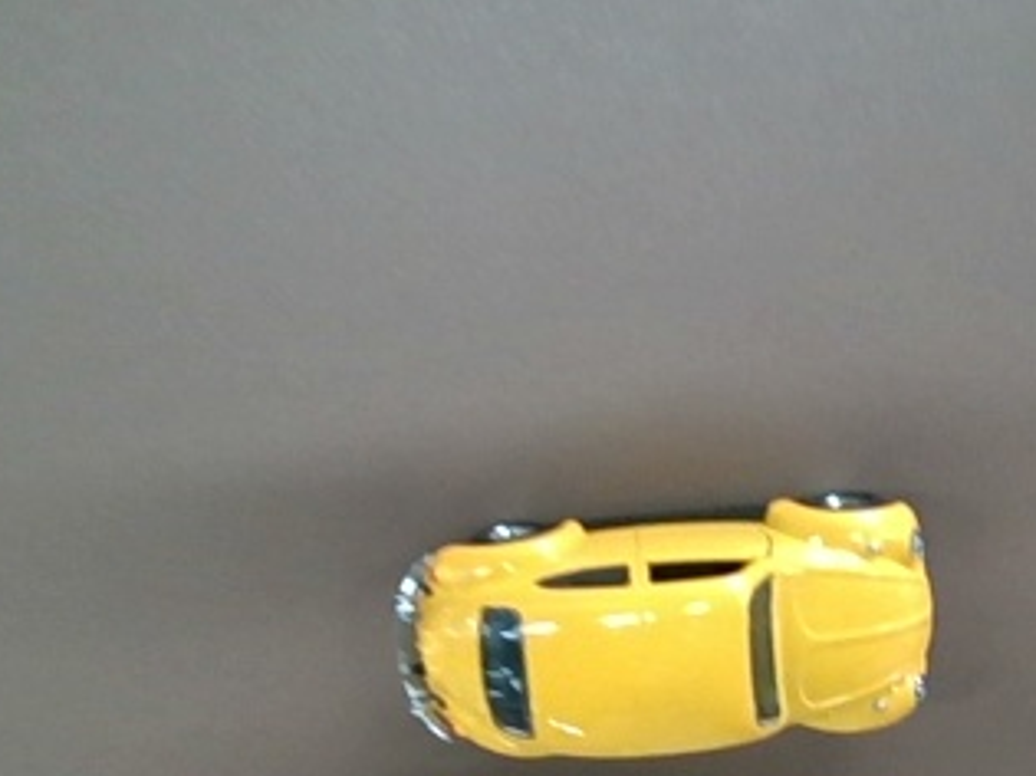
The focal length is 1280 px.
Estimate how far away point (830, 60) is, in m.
0.246
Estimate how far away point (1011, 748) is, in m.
0.282
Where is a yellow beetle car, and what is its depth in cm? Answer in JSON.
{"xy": [659, 632], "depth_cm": 23.8}
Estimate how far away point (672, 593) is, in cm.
23.9
